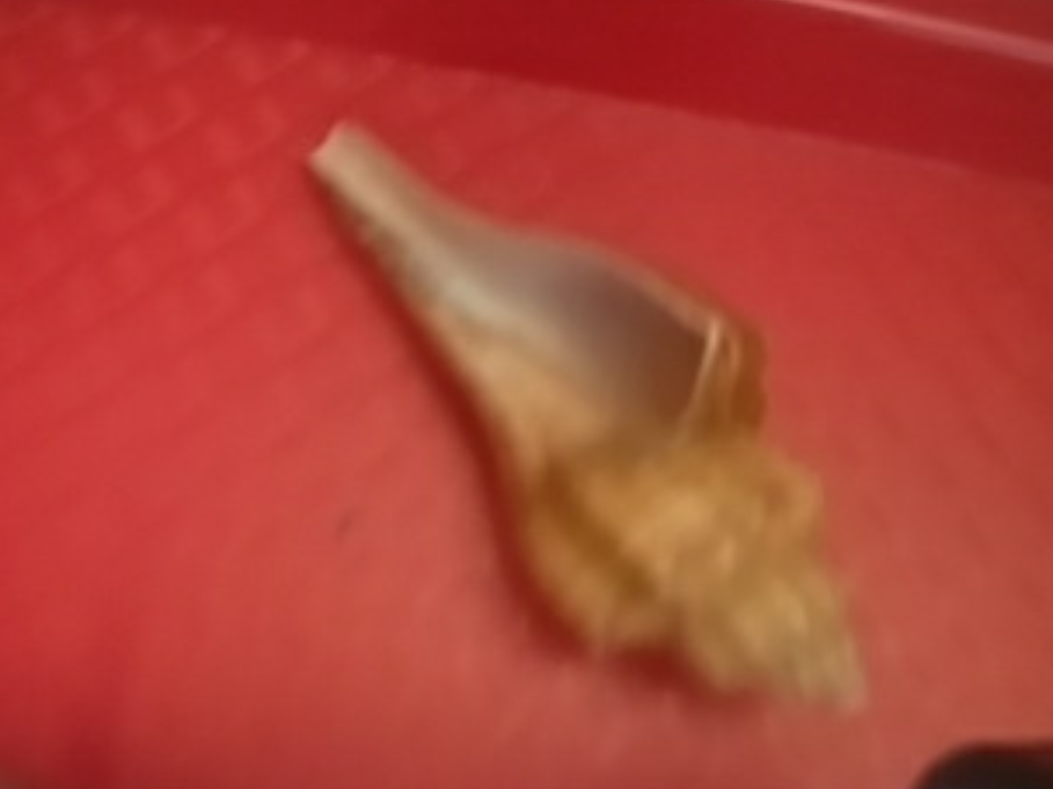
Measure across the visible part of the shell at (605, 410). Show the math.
Real size ≈ 2.9 cm
Opposite edges: (494, 470), (749, 334)
Size in the image = √((749 - 494)² + (470 - 334)²) = 289 px
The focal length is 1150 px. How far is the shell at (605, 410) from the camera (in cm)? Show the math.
Distance = focal length · real size / size in the image = 1150 · 2.9 / 289 = 11.5 cm
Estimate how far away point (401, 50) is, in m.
0.146
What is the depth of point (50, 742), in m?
0.128
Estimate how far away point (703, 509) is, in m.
0.107
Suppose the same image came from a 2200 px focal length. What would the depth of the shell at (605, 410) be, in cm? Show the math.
Distance = focal length · real size / size in the image = 2200 · 2.9 / 289 = 22.1 cm
